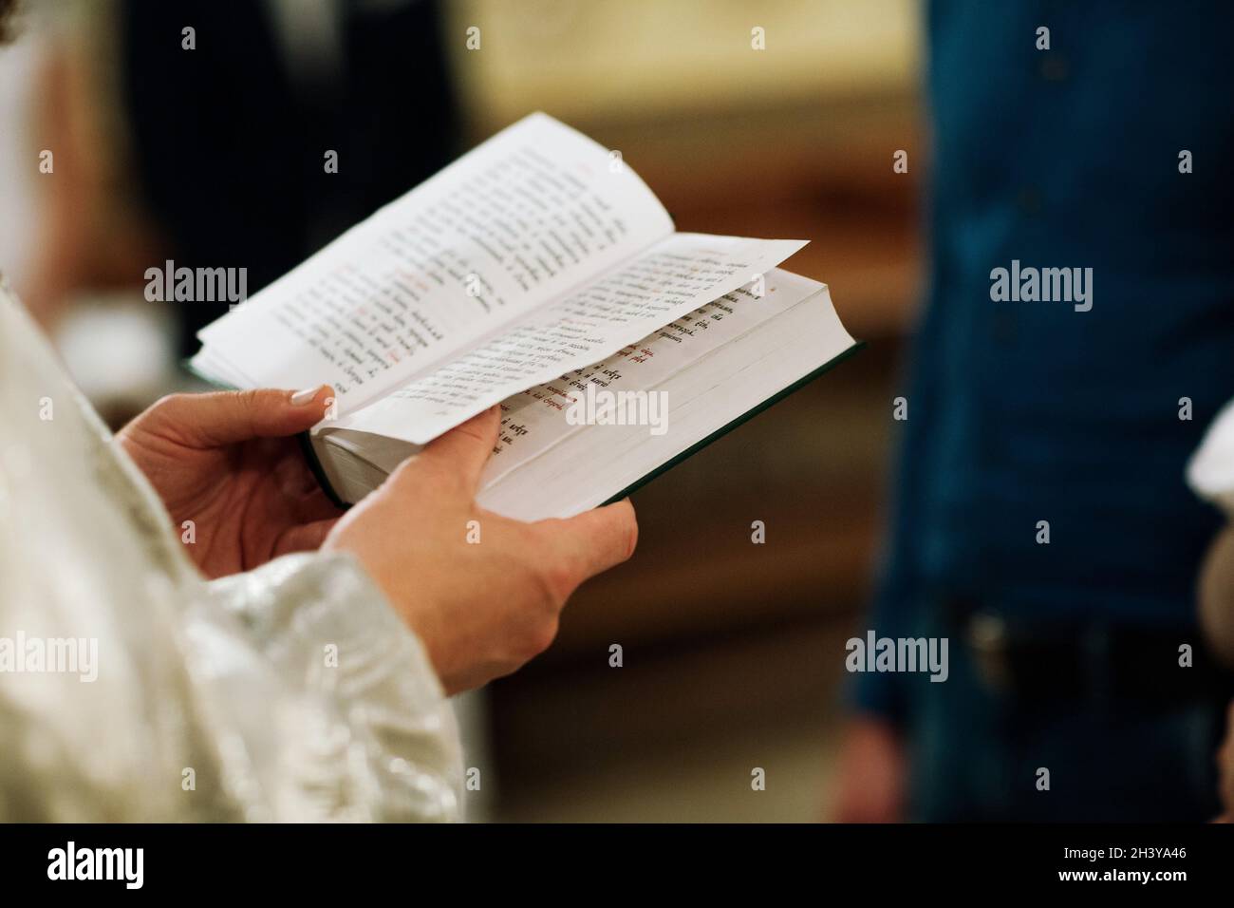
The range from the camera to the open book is 653 mm.
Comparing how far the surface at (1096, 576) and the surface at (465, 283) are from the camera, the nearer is the surface at (465, 283).
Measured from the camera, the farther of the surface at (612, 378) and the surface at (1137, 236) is the surface at (1137, 236).
